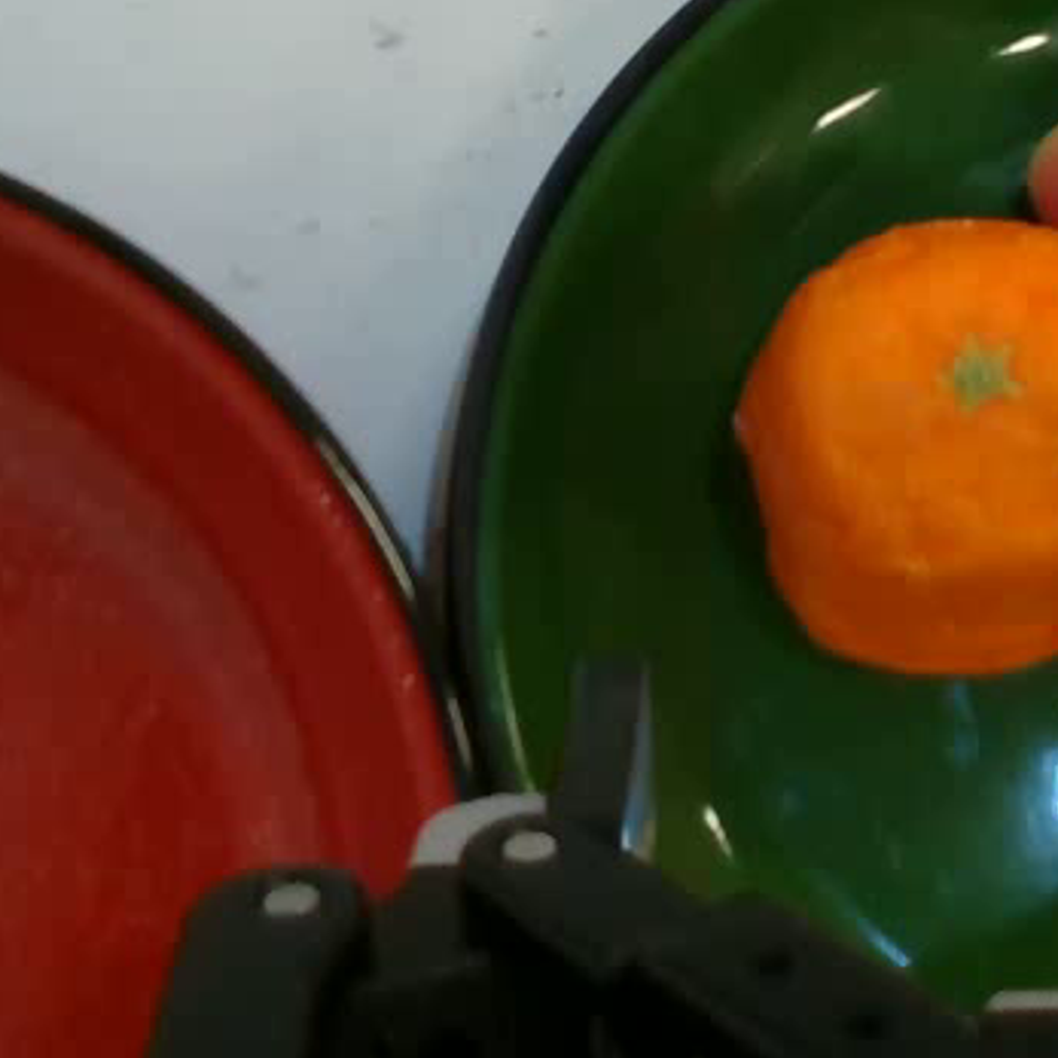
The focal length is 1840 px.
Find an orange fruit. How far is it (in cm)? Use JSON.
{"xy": [965, 413], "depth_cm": 23.7}
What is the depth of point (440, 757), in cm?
24.0
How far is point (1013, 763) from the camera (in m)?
0.273
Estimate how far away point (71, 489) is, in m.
0.274
